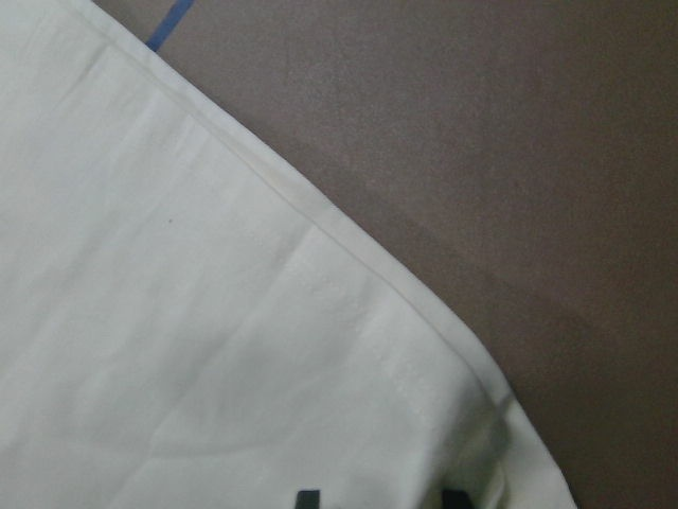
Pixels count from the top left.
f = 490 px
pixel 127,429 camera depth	7.8 inches
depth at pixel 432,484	6.2 inches
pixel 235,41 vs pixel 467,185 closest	pixel 467,185
